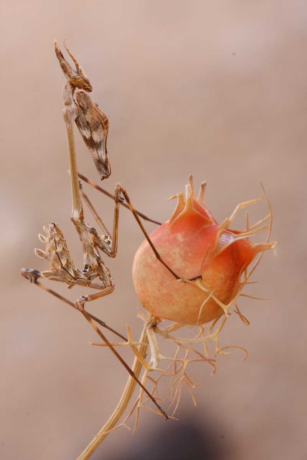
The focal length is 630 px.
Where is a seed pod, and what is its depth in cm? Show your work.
Location: (192, 262)
Endpoints: (157, 317), (226, 219)
Span in the image = sqrt((226 - 157)^2 + (317 - 219)^2) = 120 px
Actual span ≈ 2.1 cm
Depth = focal length * actual span / span in the image = 630 * 2.1 / 120 = 11.0 cm
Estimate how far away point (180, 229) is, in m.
0.112
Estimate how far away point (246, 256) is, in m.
0.115
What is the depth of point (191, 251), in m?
0.109
